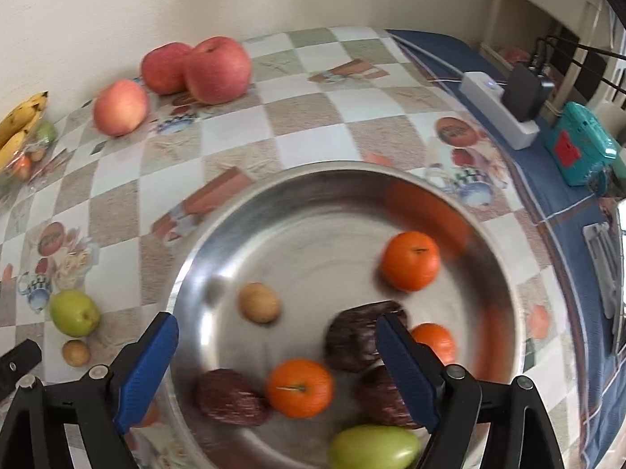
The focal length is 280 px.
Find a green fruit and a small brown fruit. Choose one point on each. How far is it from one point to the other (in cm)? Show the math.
Green fruit: at (372, 452), depth ≈ 10.6 cm
Small brown fruit: at (259, 302), depth ≈ 16.2 cm
Gap in the image plane ≈ 9.6 cm
Depth gap = 16.2 - 10.6 = 5.6 cm
Distance = sqrt(gap in the image plane^2 + depth gap^2) = sqrt(9.6^2 + 5.6^2) = 11.1 cm
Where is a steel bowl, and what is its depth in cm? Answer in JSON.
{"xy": [495, 256], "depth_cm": 13.9}
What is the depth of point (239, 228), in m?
0.18
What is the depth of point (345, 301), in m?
0.18
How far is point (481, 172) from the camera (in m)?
0.20
